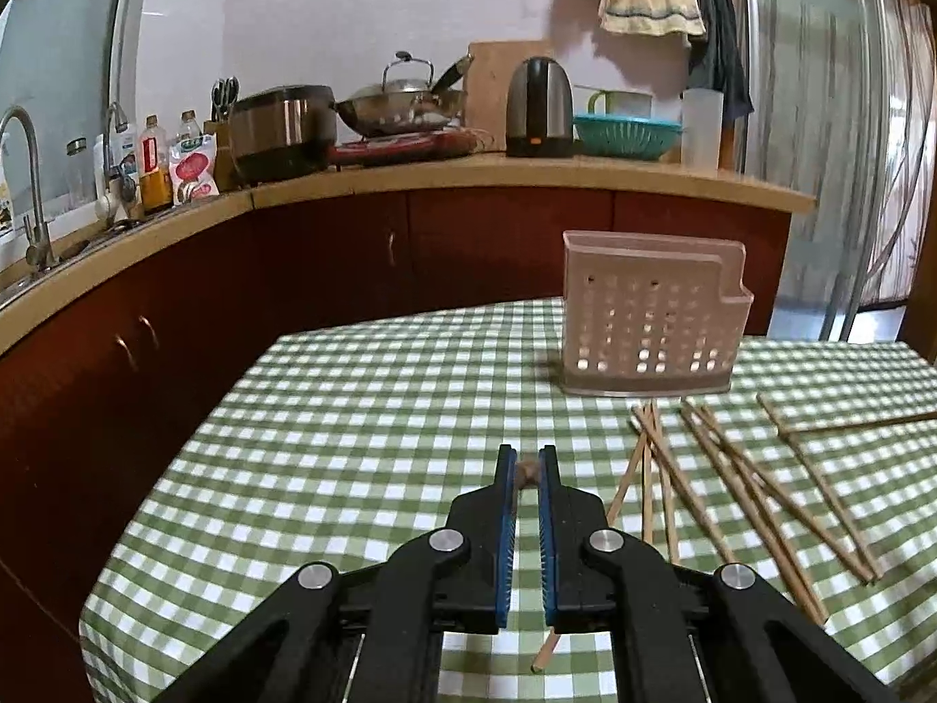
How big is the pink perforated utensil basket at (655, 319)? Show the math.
Real span ≈ 15.8 cm
Edge pixels: (656, 394), (659, 235)
Span in pixels = √((659 − 656)² + (394 − 235)²) = 159 px
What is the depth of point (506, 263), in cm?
76.0
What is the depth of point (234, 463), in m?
0.305
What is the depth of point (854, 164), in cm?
122.1
